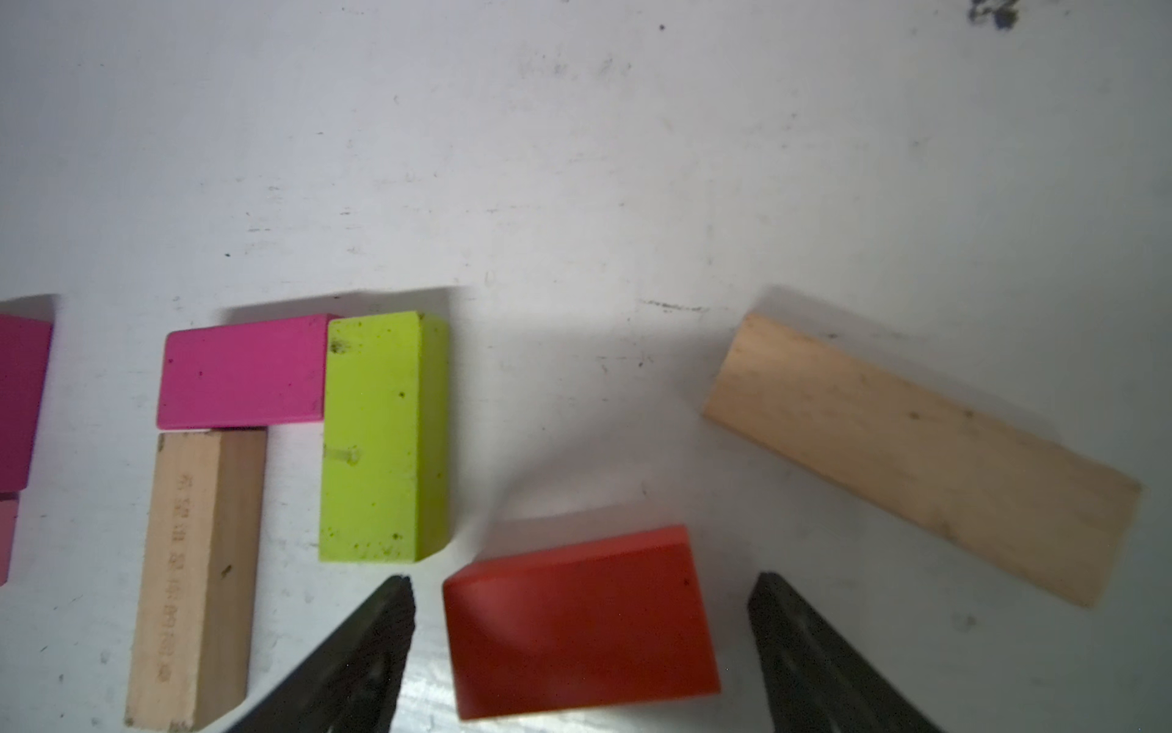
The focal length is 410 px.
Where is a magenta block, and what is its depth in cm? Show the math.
Location: (242, 375)
Endpoints: (242, 324), (251, 426)
Size in pixels = √((251 − 242)² + (426 − 324)²) = 102 px
True size ≈ 2.8 cm
Distance from the camera = focal length × true size ÷ size in pixels = 410 × 2.8 ÷ 102 = 11.3 cm
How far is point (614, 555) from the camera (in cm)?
9.2
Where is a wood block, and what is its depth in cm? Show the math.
Location: (1035, 507)
Endpoints: (896, 514), (948, 400)
Size in pixels = √((948 − 896)² + (514 − 400)²) = 125 px
True size ≈ 2.4 cm
Distance from the camera = focal length × true size ÷ size in pixels = 410 × 2.4 ÷ 125 = 7.9 cm
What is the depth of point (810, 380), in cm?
9.0
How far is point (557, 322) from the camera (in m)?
0.117
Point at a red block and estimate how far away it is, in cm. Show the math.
Location: (580, 624)
Endpoints: (450, 642), (703, 608)
Size in pixels = √((703 − 450)² + (642 − 608)²) = 255 px
True size ≈ 5.9 cm
Distance from the camera = focal length × true size ÷ size in pixels = 410 × 5.9 ÷ 255 = 9.5 cm
